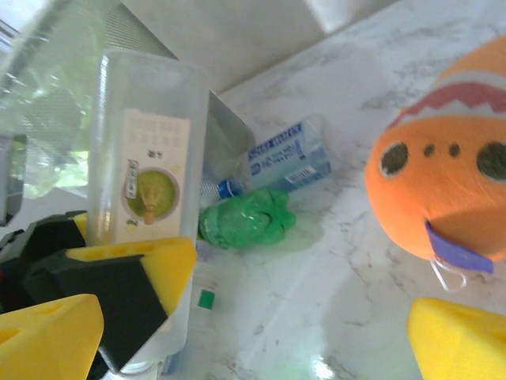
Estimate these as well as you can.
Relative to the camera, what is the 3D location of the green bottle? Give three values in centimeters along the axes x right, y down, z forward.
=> (0.3, 2.6, 31.6)
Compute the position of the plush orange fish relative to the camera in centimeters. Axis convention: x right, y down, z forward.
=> (10.4, -1.4, 17.5)
